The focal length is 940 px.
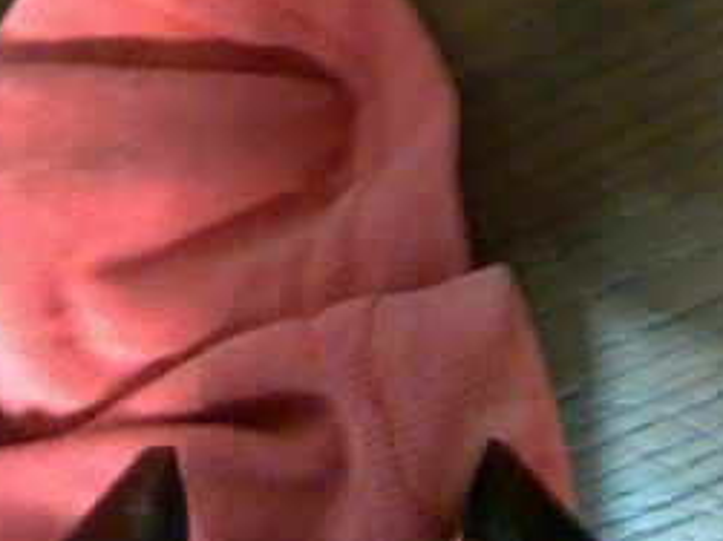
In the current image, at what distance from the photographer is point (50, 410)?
0.444ft

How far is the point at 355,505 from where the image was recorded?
116 mm

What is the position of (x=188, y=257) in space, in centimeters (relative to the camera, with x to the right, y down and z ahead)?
(-2.3, -0.2, 12.5)

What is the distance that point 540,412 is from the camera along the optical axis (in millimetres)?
123

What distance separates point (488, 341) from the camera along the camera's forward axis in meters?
0.116

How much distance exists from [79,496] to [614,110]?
0.092 m

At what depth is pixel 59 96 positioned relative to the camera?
0.406 ft

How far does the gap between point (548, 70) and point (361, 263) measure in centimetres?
3.6

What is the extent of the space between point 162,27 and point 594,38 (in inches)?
2.29

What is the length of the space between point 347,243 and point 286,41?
2.8 cm

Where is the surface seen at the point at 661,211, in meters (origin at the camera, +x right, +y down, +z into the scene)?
(0.040, -0.008, 0.126)

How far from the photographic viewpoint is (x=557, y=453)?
0.427ft

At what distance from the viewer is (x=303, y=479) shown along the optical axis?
0.120 m

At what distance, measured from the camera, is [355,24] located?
0.120 meters

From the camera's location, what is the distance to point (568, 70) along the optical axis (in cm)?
12.4

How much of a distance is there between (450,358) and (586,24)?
48mm

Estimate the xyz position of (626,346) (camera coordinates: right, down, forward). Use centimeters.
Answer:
(3.6, 1.0, 13.1)

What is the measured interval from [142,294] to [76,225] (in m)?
0.013
